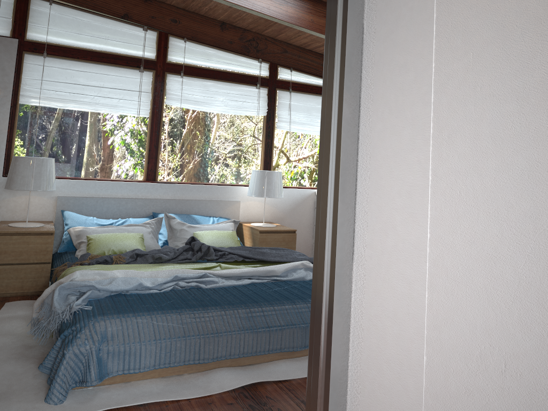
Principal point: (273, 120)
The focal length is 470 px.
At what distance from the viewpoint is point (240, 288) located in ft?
10.6

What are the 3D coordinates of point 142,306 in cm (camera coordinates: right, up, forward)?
(-76, -107, 269)

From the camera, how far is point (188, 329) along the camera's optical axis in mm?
2561

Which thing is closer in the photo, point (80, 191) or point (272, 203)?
point (80, 191)

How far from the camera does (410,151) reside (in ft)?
3.11

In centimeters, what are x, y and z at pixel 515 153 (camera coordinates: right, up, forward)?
(38, -5, 74)

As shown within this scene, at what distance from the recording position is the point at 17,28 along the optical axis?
4.49m

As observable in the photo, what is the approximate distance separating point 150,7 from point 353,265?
4598mm

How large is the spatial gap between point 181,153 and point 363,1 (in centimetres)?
424

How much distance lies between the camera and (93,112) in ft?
15.6

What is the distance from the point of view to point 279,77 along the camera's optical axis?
226 inches

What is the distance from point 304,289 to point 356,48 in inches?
102

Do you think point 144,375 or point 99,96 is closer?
point 144,375

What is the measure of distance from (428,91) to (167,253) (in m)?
3.11

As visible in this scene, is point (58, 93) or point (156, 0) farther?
point (156, 0)

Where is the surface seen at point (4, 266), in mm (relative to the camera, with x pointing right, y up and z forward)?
(-2116, -1147, 3668)

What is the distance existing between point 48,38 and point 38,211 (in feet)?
5.46

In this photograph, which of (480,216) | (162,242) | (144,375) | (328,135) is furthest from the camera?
(162,242)

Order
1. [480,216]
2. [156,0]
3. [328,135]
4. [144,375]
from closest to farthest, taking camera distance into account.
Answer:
[480,216], [328,135], [144,375], [156,0]

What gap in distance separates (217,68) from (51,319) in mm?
3293

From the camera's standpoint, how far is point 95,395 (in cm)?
222

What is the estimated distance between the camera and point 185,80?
5186mm

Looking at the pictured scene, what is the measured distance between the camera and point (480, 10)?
0.83 metres
